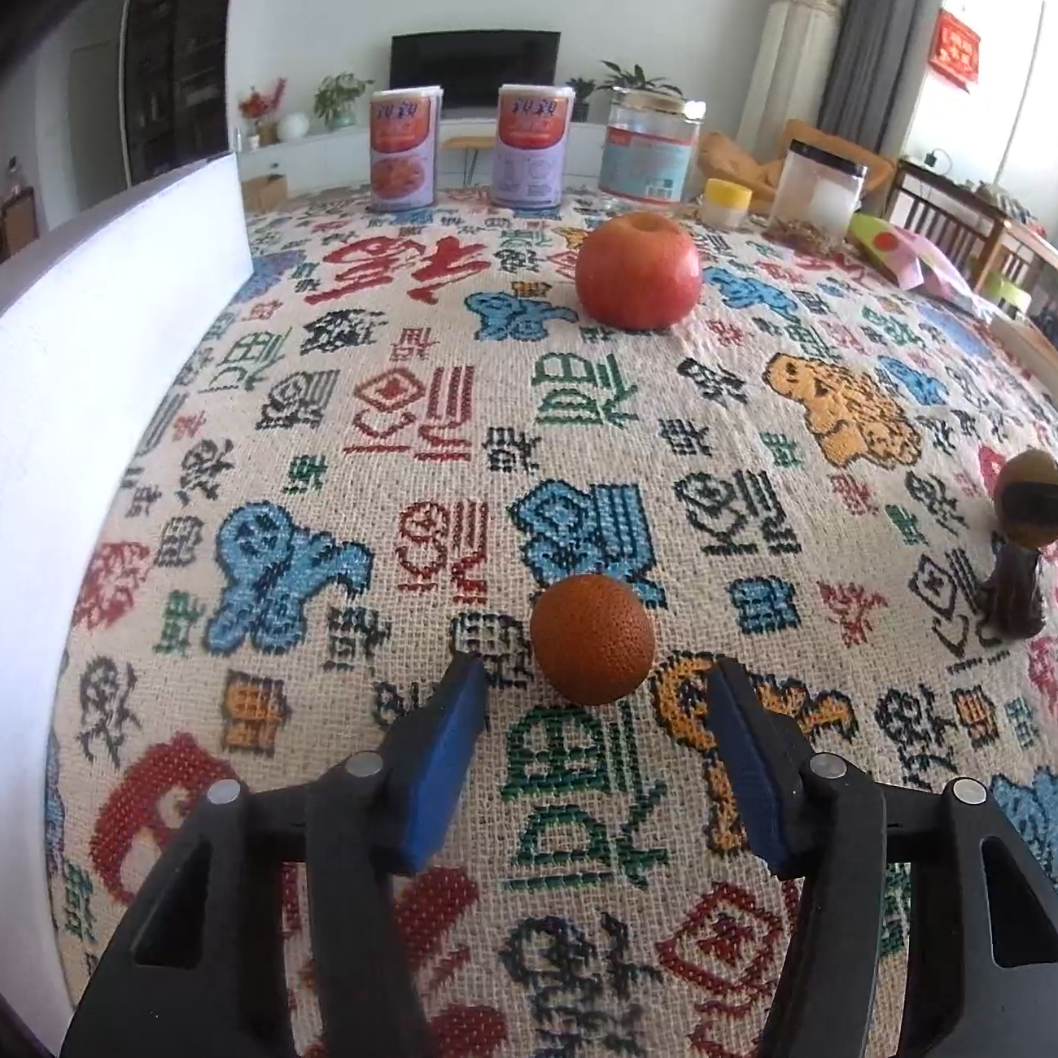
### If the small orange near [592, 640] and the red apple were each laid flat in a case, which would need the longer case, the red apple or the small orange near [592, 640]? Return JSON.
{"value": "the red apple"}

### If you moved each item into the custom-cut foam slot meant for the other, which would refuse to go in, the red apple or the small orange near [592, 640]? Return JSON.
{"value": "the red apple"}

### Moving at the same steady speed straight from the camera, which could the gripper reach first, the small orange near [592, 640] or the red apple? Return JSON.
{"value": "the small orange"}

